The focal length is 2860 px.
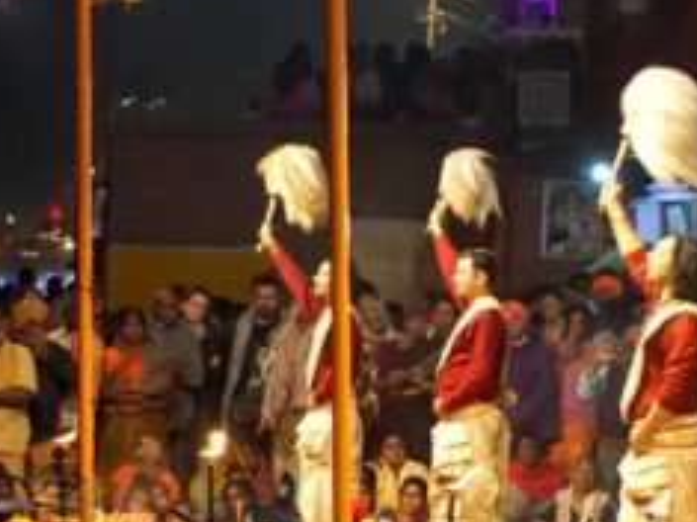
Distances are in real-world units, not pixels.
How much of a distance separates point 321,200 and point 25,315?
10.5 feet

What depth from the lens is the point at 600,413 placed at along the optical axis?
1920 centimetres

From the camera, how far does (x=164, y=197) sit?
31743 millimetres

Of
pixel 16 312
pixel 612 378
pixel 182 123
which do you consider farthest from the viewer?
pixel 182 123

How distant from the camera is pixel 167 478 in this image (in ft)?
65.9

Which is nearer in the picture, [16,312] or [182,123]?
[16,312]

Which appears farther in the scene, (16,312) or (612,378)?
(16,312)

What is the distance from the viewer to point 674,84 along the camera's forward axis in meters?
15.4

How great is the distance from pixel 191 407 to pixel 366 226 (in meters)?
8.40

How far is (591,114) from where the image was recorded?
3258 centimetres

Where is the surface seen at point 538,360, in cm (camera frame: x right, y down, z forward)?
(132, 69, 1981)

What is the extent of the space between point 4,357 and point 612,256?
5.82 m

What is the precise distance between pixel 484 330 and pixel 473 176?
206 cm

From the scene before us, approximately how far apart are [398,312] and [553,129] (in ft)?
32.2

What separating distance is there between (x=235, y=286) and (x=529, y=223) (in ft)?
10.9

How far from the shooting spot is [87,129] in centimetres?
1522

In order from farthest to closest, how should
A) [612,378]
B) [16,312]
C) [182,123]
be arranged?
1. [182,123]
2. [16,312]
3. [612,378]

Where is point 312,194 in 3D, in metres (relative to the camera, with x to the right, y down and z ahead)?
(-0.26, -0.48, 20.80)

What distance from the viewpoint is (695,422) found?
14.2 meters

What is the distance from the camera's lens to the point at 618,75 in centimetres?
3218

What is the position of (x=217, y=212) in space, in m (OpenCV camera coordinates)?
(-1.43, -0.54, 31.67)

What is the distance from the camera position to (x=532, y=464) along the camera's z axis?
18.8m
